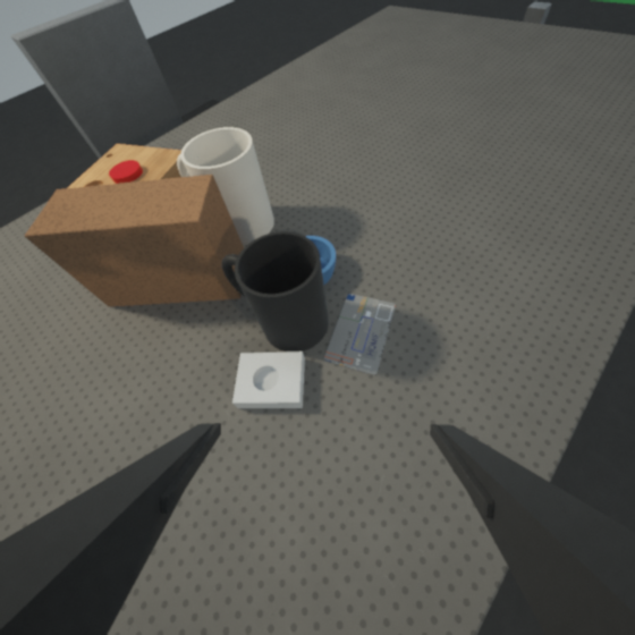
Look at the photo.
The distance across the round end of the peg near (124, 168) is 4 cm.
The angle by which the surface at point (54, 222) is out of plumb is 90°.
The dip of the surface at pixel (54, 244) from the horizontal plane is 90°.
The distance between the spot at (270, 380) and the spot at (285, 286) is 10 cm.
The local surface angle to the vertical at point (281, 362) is 89°.
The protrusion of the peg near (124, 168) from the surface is 1 cm.
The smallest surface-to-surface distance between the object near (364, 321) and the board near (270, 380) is 2 cm.
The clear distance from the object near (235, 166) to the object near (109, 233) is 2 cm.
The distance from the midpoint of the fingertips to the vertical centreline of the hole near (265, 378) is 11 cm.
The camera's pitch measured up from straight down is 33°.
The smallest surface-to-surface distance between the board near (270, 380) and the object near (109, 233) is 8 cm.
